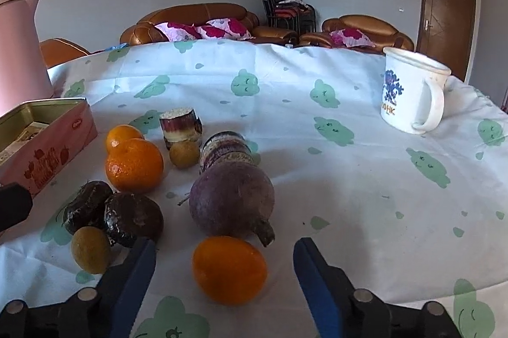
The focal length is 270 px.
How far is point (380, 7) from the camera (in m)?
2.821
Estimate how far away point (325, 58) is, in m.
0.378
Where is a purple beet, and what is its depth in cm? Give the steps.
Position in the image: (233, 196)
Edge pixels: (190, 191), (273, 207)
Apparent size = sqrt((273 - 190)^2 + (207 - 191)^2) = 85 px
Physical size: about 4.8 cm
Distance = focal length * physical size / apparent size = 270 * 4.8 / 85 = 15.2 cm
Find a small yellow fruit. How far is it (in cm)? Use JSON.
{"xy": [91, 248], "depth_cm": 13.9}
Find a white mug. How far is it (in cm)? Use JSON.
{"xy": [413, 78], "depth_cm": 23.8}
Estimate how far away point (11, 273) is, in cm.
13.6
